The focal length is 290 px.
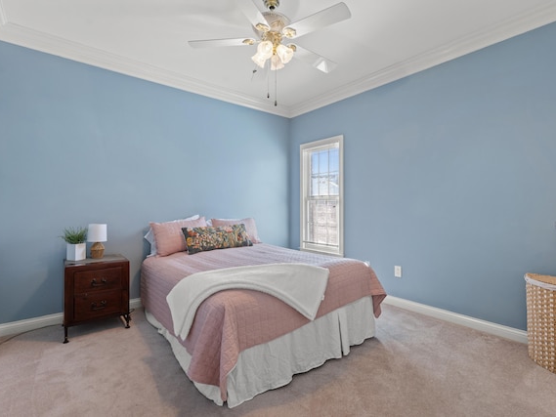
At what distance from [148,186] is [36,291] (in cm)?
143

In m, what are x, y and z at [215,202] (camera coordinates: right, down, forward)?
(-0.84, -0.08, 3.94)

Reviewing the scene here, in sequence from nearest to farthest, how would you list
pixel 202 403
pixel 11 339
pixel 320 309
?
pixel 202 403 < pixel 320 309 < pixel 11 339

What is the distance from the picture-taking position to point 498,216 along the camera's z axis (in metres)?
2.53

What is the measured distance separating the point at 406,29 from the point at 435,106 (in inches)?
32.8

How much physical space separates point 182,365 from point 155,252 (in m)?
1.44

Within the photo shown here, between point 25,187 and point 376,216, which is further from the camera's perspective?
point 376,216

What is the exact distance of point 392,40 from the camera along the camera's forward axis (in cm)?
273

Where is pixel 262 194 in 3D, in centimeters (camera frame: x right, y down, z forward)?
(-23, -21, 442)

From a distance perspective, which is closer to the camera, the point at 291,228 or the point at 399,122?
the point at 399,122

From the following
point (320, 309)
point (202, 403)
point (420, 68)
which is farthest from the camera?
point (420, 68)

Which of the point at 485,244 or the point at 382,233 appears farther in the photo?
the point at 382,233

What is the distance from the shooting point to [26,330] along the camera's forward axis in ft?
8.80

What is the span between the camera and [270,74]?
347cm

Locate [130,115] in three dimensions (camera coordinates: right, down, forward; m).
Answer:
(-1.64, -1.04, 3.27)

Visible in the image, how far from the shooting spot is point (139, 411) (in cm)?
163

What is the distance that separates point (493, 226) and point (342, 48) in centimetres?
221

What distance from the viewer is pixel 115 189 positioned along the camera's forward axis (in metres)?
3.18

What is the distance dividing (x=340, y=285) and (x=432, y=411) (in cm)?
93

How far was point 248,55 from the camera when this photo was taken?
3.03 meters

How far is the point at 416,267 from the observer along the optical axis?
3.14 meters

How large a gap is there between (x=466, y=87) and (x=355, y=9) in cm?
134

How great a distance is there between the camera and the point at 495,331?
8.24 feet
